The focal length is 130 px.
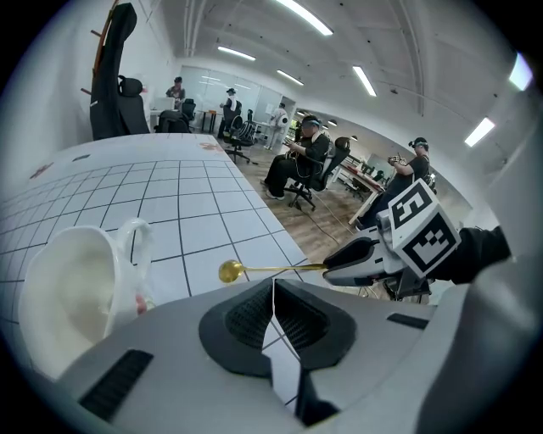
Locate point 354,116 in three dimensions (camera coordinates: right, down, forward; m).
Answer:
(2.876, -3.512, 3.352)

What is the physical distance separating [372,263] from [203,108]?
557.8 centimetres

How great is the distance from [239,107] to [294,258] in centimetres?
291.1

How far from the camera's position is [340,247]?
0.696 ft

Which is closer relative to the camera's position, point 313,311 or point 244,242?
point 313,311

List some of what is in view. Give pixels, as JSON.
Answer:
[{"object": "cup", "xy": [73, 288]}]

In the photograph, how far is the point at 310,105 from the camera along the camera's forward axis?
4.192 meters

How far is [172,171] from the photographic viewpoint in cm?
26.1

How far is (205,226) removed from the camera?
18.4cm

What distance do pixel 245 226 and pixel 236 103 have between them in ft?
9.245

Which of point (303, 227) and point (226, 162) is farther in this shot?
point (303, 227)

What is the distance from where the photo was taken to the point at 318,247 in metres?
1.377

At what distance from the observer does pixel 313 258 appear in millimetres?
1230

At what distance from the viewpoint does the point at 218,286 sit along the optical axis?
0.129 metres

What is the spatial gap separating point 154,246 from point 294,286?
0.578 feet

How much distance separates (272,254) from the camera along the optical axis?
7.39 inches

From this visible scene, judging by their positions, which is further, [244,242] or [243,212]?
[243,212]

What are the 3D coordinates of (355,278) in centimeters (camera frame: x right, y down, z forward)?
(11.6, 8.7, 14.8)
